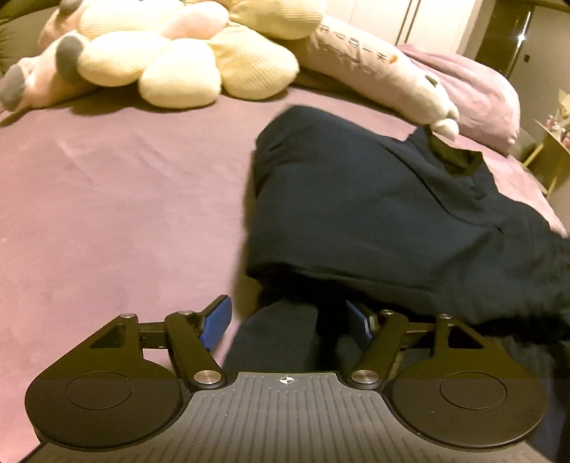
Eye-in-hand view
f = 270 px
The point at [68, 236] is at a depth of 19 cm.
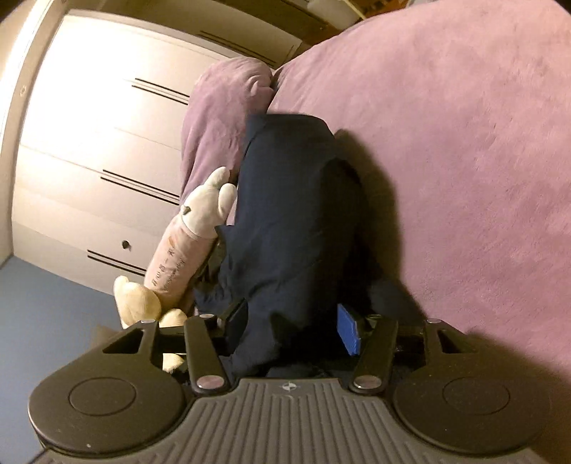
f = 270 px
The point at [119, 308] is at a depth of 84 cm.
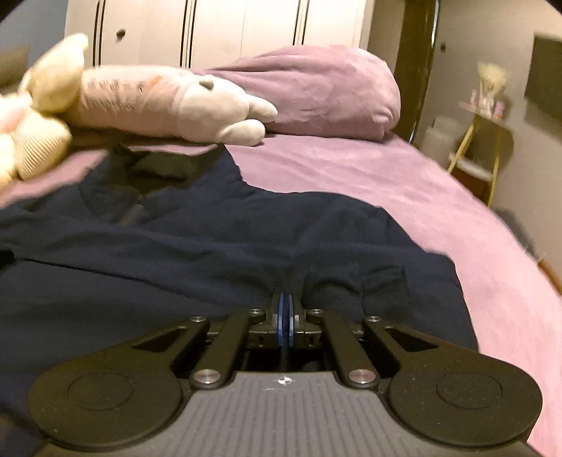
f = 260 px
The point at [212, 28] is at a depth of 140 cm.
